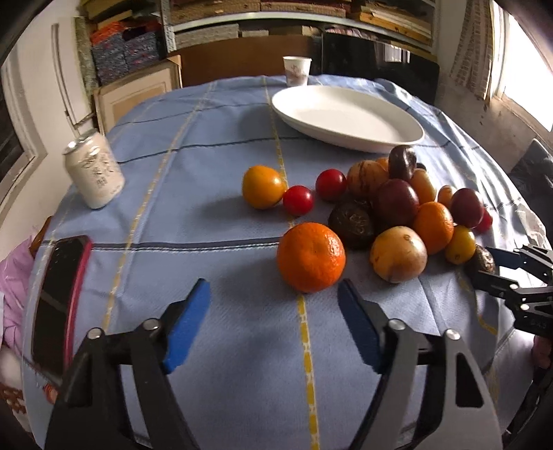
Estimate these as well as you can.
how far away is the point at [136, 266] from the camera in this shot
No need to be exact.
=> 0.16m
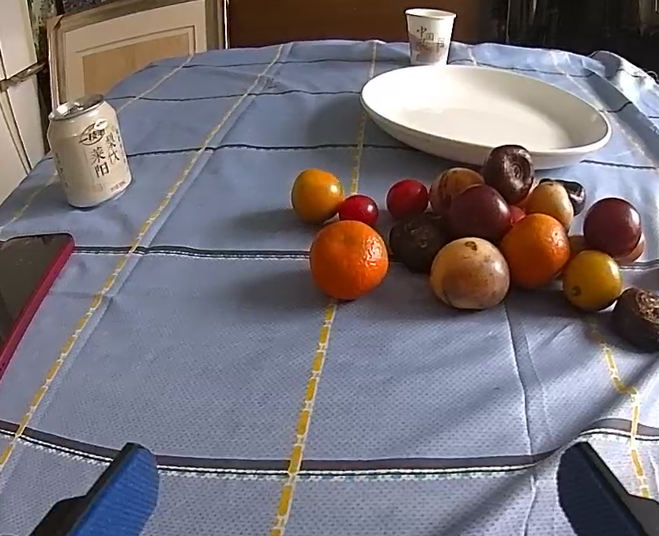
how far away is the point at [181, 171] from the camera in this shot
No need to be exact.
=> 0.44m
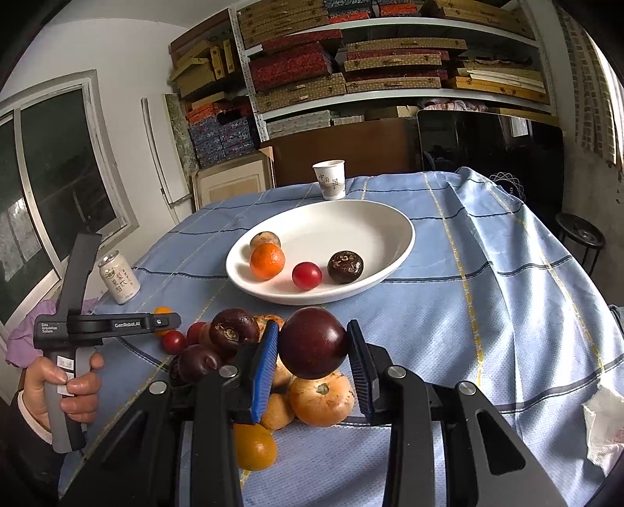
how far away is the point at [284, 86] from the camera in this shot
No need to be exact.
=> 1.09m
